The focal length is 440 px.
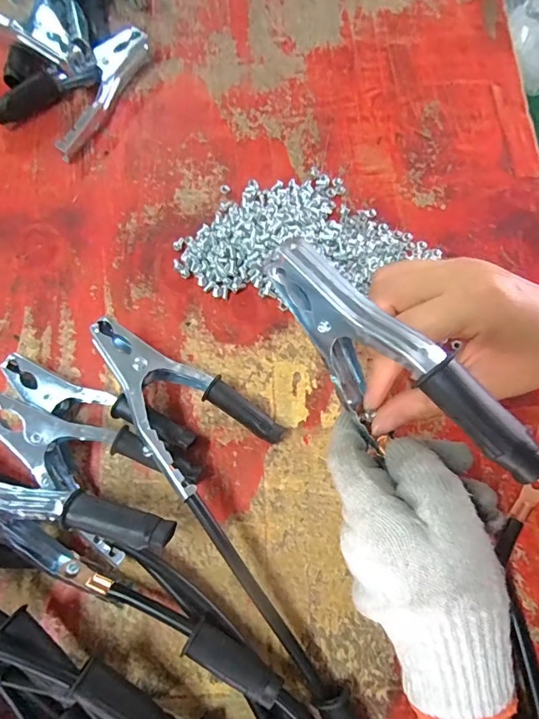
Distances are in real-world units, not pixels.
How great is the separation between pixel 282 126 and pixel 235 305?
0.597 ft

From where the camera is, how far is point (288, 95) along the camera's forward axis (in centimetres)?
42.5

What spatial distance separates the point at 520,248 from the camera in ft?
1.22

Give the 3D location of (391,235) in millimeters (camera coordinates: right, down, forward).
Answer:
(99, -99, 367)

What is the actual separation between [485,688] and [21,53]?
57.3 centimetres

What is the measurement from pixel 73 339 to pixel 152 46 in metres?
0.30

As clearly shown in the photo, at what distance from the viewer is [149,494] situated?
0.30 meters

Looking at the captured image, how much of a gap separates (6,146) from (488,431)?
45.2cm

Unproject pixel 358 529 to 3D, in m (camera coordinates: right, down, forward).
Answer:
(0.043, 0.083, 0.205)

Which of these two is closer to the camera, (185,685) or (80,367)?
(185,685)

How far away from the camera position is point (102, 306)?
1.147ft

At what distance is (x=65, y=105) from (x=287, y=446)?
0.37 metres

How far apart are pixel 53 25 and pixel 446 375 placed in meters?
0.45

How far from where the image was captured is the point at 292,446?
31.2 centimetres

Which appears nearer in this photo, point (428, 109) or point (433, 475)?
point (433, 475)

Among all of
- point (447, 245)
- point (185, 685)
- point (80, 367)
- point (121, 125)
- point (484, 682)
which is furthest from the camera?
point (121, 125)

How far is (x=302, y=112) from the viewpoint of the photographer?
1.373ft

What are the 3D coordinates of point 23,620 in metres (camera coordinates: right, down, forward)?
(-0.143, 0.151, 0.239)

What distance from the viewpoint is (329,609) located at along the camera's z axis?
0.28m

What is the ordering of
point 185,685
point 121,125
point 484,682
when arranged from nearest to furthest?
point 484,682
point 185,685
point 121,125

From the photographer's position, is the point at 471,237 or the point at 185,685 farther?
the point at 471,237

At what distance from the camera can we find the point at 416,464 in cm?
21.0

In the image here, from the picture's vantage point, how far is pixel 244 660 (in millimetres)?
244
